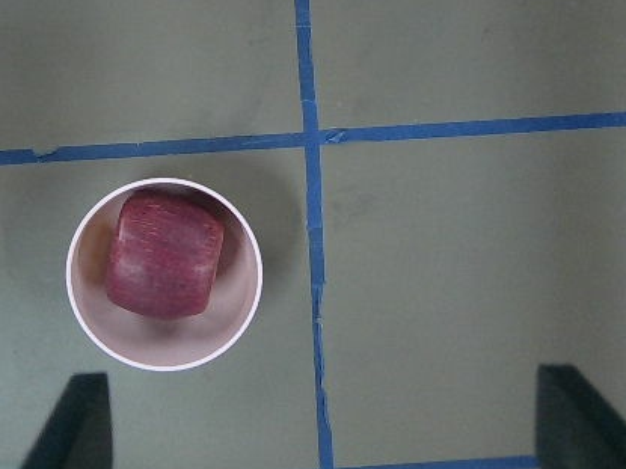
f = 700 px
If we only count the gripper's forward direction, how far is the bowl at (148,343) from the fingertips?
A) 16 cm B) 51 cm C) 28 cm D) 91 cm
C

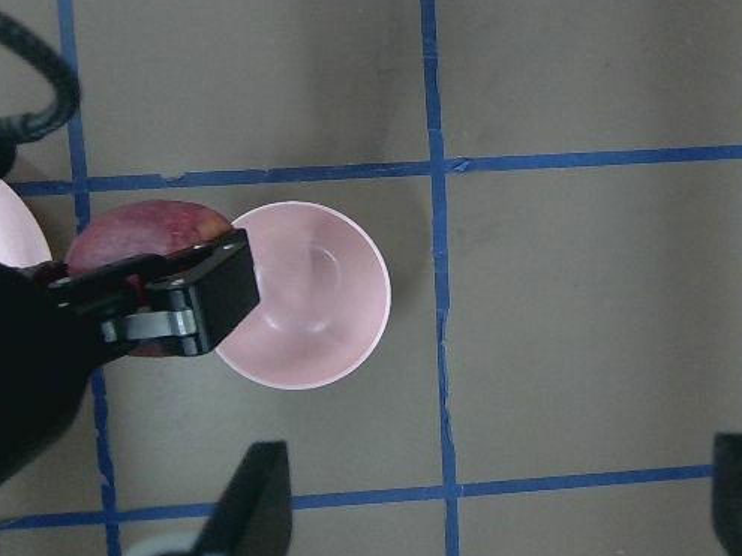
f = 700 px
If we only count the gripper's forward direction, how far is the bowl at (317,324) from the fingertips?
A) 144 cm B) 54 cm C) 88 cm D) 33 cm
D

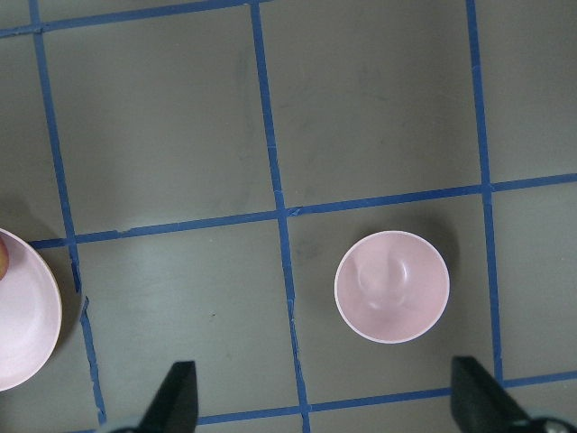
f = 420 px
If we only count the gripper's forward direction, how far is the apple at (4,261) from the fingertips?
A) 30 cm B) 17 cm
A

